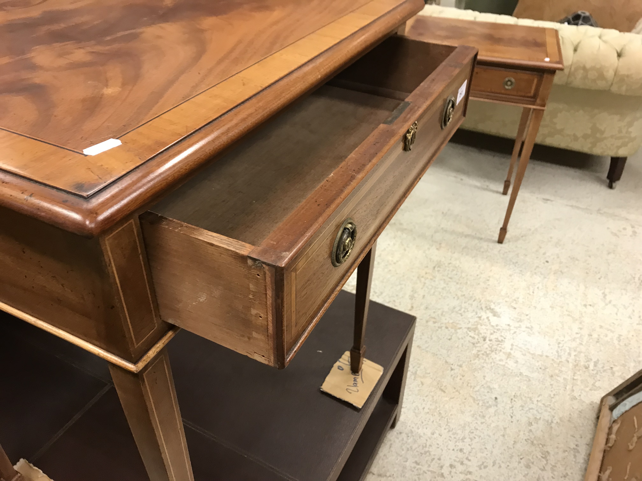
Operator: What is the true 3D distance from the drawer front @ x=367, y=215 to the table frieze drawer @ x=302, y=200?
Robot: 4.9 in
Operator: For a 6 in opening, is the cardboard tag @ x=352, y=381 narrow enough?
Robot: Yes
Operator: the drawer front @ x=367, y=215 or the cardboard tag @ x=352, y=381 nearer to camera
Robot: The drawer front
